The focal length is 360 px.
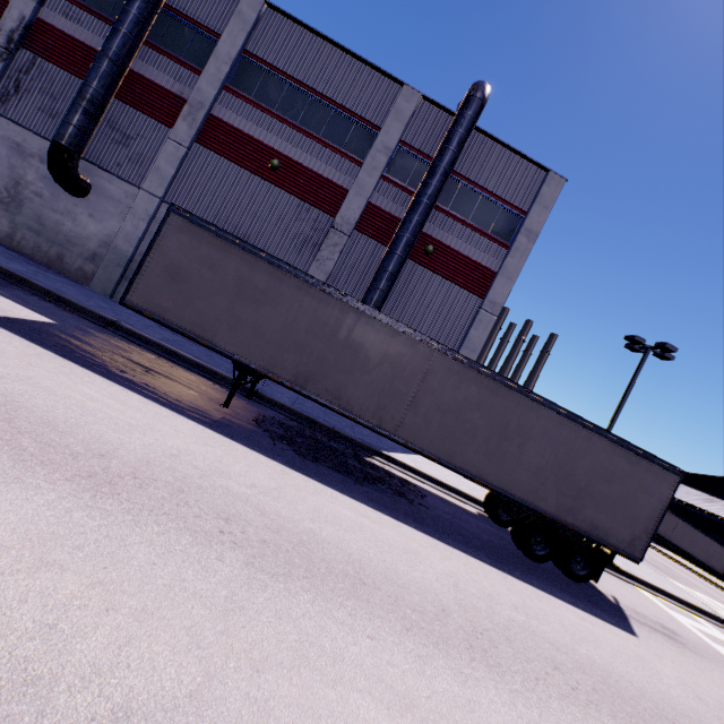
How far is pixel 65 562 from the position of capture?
292cm

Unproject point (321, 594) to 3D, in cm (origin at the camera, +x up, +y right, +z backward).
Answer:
(-263, -46, -410)

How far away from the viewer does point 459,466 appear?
31.3ft

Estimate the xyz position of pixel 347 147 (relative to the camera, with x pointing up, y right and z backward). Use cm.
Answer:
(1001, -66, -1691)

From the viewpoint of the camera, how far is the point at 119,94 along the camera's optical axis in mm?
15867

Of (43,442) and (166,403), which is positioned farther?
(166,403)

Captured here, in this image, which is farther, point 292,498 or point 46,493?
point 292,498

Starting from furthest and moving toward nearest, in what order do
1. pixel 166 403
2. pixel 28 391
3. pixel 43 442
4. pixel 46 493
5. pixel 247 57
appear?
pixel 247 57 > pixel 166 403 > pixel 28 391 > pixel 43 442 > pixel 46 493

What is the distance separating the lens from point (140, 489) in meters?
4.33

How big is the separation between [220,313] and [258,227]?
8906 millimetres

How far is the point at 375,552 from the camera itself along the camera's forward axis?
18.7 feet

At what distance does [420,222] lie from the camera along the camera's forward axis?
15.3m

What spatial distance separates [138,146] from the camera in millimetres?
15984

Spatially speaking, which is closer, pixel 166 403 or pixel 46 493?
pixel 46 493

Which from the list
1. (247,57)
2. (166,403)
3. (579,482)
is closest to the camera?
(166,403)

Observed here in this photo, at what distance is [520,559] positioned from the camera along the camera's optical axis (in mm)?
9273

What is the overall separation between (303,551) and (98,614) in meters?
2.49

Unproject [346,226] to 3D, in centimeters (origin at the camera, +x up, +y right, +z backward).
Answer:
(622, -70, -1666)

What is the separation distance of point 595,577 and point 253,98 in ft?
72.3

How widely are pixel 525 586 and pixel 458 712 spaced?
5.00m

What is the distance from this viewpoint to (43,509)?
10.9 ft

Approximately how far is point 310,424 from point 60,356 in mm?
6853

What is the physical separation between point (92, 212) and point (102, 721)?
19285 millimetres
